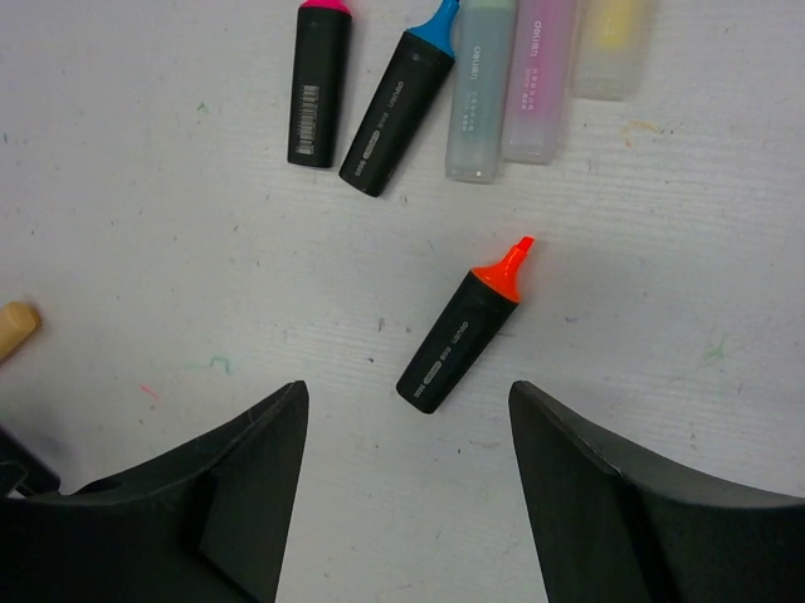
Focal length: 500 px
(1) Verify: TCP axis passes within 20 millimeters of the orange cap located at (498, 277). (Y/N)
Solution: N.
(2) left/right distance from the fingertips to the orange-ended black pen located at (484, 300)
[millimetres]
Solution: Right 34 millimeters.
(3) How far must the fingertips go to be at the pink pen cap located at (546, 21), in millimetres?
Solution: ~158 millimeters.
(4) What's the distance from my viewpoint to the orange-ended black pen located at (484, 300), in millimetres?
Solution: ~225 millimeters.
